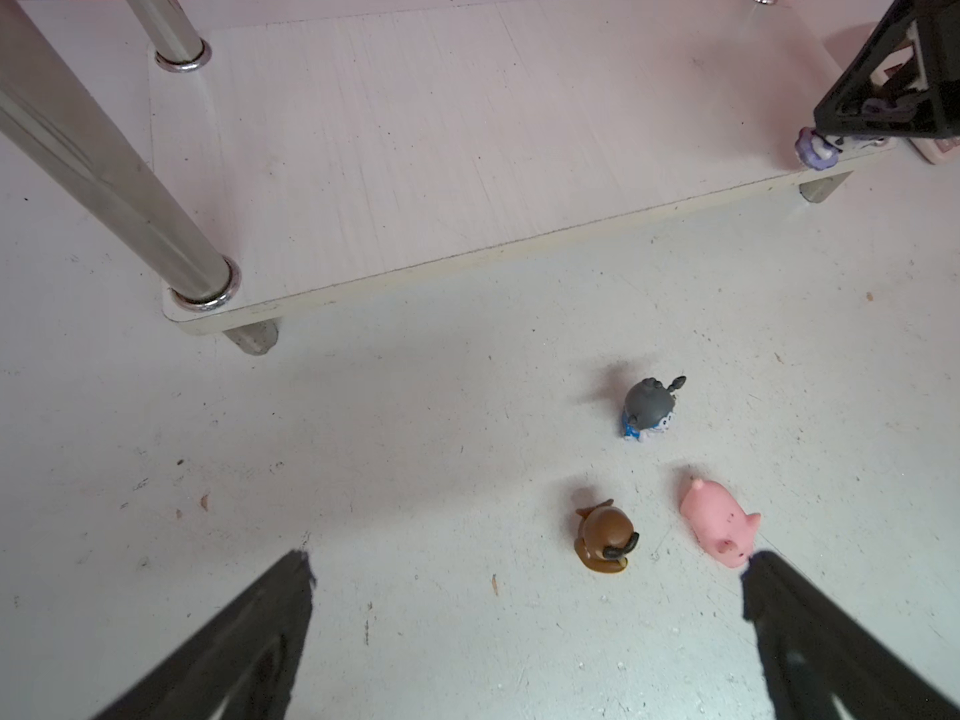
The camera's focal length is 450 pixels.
The gripper lines up with the dark figurine at <651, 401> by moving to the right.
Toward the dark figurine at <651, 401>, the pink pig must move in the image in this vertical direction: up.
Considering only the image's vertical axis, the way the brown figurine at <606, 540> lies from the dark figurine at <651, 401> is down.
For it to be horizontally centred in the picture, the pink pig would have to travel to the left.
